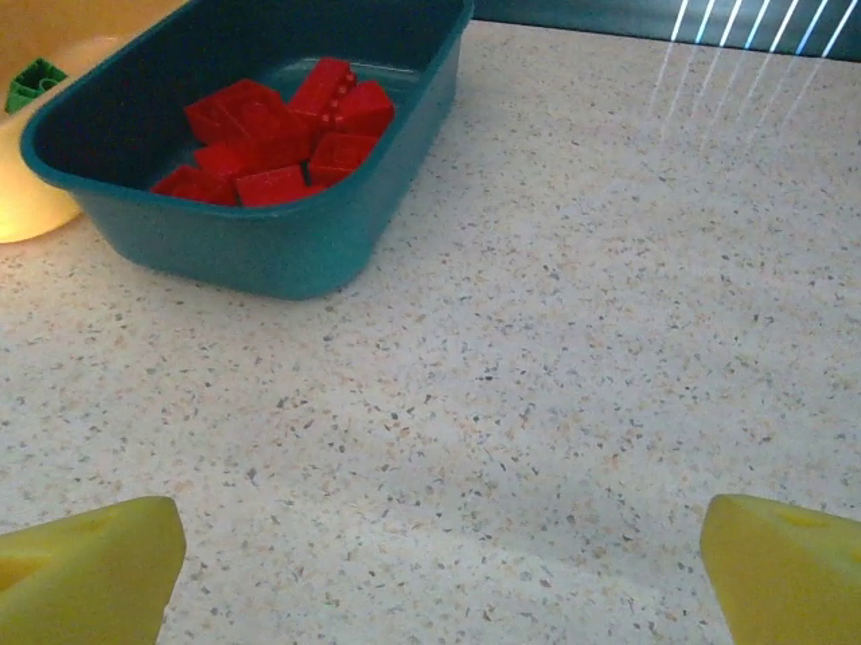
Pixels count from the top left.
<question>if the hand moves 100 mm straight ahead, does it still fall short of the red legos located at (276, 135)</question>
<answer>Yes.</answer>
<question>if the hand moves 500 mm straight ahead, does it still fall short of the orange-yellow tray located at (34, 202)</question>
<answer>No.</answer>
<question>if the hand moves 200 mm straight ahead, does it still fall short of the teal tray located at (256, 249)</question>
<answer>No.</answer>
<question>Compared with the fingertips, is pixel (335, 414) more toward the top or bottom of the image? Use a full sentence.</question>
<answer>Pixel (335, 414) is closer to the top edge than the fingertips.</answer>
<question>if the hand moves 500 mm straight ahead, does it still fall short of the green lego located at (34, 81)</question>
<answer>No.</answer>
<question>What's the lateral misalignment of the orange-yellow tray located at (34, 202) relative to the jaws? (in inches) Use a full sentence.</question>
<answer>The lateral move that lines the hand up with the orange-yellow tray located at (34, 202) is 8 in to the left.</answer>
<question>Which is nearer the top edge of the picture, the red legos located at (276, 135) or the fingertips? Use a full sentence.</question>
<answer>The red legos located at (276, 135) is nearer the top of the picture than the fingertips.</answer>
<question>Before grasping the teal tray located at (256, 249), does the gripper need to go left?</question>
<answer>Yes.</answer>
